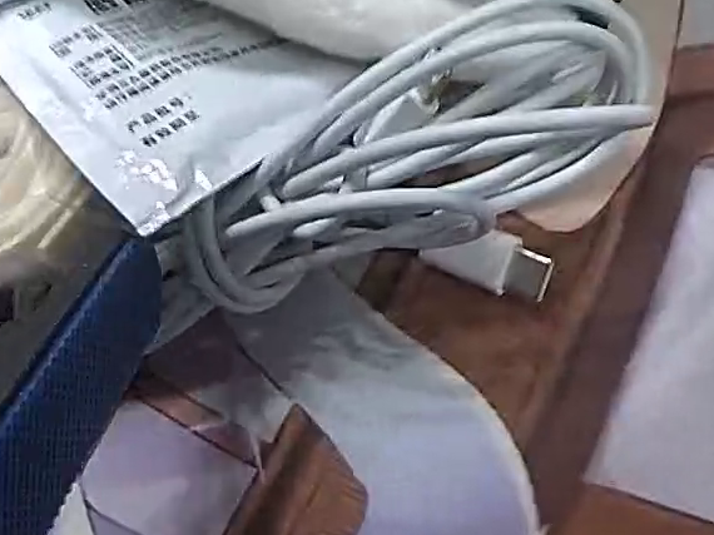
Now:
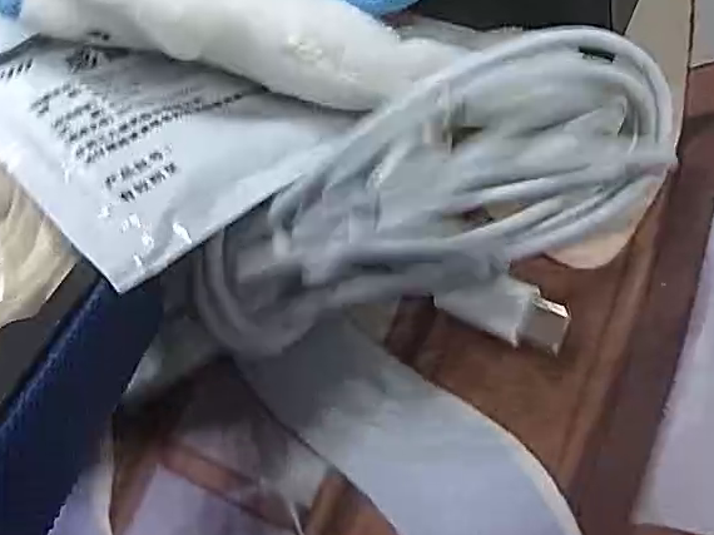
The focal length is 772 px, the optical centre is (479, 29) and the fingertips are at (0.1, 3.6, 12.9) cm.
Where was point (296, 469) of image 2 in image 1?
[262, 405]
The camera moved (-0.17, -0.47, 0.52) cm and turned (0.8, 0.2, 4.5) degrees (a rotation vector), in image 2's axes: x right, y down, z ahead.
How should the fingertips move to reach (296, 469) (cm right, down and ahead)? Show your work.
In image 1: (262, 405)
Lens distortion: too large to triangulate
Estimated depth ≈ 11.4 cm
Right of the camera ≈ -3.1 cm
Down from the camera ≈ 7.5 cm
From the fingertips = (right, down, depth) - fingertips = (-3.1, 7.5, 11.4) - (0.1, 3.6, 12.9) = (-3.2, 3.9, -1.5) cm
Between the fingers? no
